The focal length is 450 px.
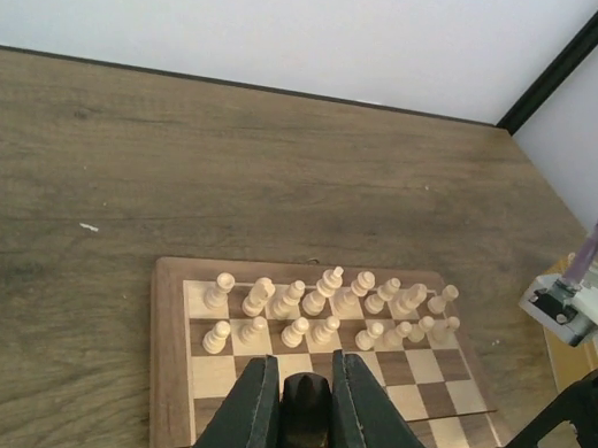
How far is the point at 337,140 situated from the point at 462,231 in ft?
0.67

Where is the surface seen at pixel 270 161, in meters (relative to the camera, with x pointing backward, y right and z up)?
(-0.525, -0.033, 0.073)

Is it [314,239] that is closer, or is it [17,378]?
[17,378]

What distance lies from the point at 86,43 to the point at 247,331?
41.4 cm

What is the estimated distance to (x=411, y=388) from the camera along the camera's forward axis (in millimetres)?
368

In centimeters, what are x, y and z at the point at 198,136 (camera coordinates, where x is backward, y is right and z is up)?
(-50.5, -11.3, 9.9)

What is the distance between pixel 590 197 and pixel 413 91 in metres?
0.35

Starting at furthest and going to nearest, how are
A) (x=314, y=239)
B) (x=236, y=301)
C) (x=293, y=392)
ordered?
1. (x=314, y=239)
2. (x=236, y=301)
3. (x=293, y=392)

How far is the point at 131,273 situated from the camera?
36.7 cm

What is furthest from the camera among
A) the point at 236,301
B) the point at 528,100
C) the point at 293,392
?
the point at 528,100

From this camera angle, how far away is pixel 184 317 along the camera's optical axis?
0.33 meters

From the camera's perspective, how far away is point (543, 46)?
760 mm

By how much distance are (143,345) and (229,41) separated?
0.41 metres

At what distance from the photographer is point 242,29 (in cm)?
57.6

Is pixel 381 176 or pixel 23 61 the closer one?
pixel 23 61

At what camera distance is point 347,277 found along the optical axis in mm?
421

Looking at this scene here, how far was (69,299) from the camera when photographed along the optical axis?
33.5 centimetres

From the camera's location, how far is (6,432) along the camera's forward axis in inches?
10.65

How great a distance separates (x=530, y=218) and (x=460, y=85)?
0.878 ft

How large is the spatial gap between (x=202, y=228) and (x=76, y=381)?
171mm

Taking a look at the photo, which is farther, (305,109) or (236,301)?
(305,109)

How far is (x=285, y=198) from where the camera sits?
0.49m

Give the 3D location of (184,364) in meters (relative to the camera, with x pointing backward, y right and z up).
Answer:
(-0.311, -0.079, -0.097)
